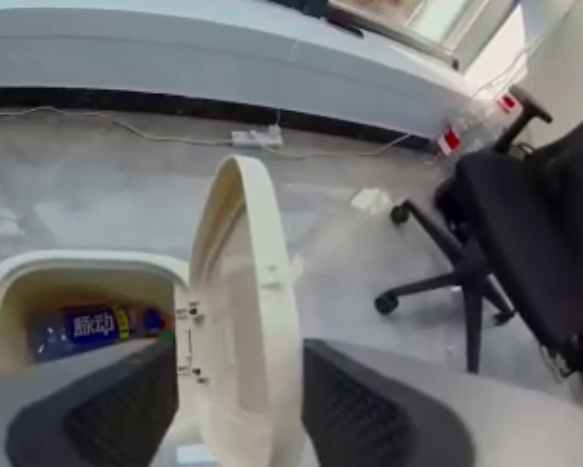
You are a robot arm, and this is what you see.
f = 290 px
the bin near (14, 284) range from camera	237 mm.
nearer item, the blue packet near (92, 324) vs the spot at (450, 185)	The blue packet near (92, 324).
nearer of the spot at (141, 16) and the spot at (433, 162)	The spot at (141, 16).
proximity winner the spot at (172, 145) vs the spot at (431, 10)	The spot at (172, 145).
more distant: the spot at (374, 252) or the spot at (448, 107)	The spot at (448, 107).
